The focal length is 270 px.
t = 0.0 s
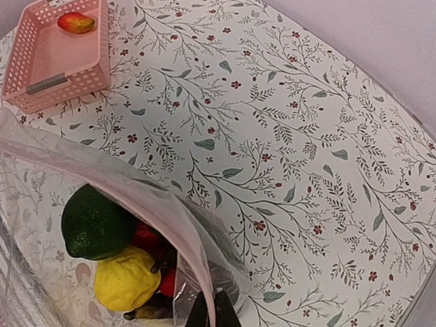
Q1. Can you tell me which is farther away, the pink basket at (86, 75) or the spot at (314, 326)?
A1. the pink basket at (86, 75)

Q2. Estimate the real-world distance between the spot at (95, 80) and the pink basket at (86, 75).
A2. approx. 2.6cm

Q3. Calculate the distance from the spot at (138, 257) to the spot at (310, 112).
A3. approx. 36.3cm

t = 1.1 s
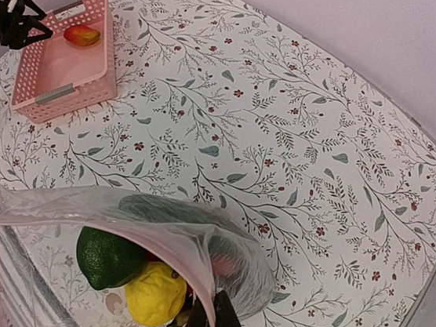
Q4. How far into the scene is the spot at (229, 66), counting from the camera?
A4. approx. 50.1cm

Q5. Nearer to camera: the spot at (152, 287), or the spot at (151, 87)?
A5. the spot at (152, 287)

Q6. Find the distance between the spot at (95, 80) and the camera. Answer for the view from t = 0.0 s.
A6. approx. 41.9cm

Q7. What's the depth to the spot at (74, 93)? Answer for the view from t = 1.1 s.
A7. approx. 41.0cm

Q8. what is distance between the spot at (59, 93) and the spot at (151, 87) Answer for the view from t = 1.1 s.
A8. approx. 17.4cm

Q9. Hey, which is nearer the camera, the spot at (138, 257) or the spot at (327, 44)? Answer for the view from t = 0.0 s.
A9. the spot at (138, 257)

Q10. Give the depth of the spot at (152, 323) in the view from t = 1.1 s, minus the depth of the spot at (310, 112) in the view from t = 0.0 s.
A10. -21.0cm

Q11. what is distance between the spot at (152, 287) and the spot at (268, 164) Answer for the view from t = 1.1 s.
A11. approx. 26.7cm

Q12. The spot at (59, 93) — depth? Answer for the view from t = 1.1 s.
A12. approx. 38.9cm

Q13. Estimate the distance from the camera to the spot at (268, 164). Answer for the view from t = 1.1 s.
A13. approx. 42.5cm

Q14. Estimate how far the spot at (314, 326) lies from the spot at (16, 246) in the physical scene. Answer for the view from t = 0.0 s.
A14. approx. 50.4cm

